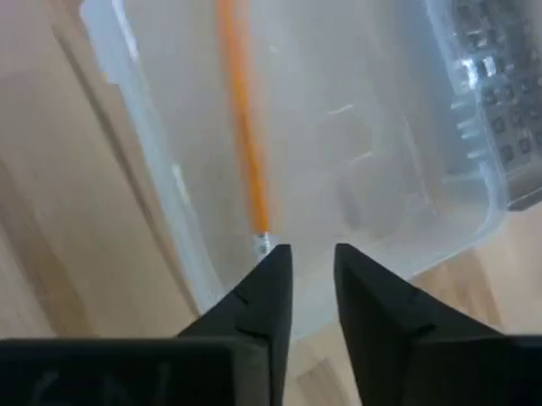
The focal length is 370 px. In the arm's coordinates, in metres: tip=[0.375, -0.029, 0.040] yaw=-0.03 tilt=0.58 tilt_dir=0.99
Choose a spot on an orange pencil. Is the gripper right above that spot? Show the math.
Orange pencil: pixel (242, 123)
Spot straight below the gripper: (273, 258)
Gap right in the image ~ -0.016 m
Gap up in the image ~ 0.056 m
Image right, in the arm's axes = (cos(yaw), sin(yaw)) = (cos(-0.03), sin(-0.03)) = (1.000, -0.030)
Image up, in the arm's axes = (-sin(yaw), cos(yaw)) = (0.030, 1.000)
Move = gap right * image right + gap up * image up = -0.016 * (1.000, -0.030) + 0.056 * (0.030, 1.000) = (-0.014, 0.056) m
New position = tip + move = (0.375, -0.029) + (-0.014, 0.056) = (0.361, 0.027) m
Distance to move = sqrt((-0.014)**2 + 0.056**2) = 0.058 m
Lined up (within 0.02 m)? 0.058 >= 0.02, so no
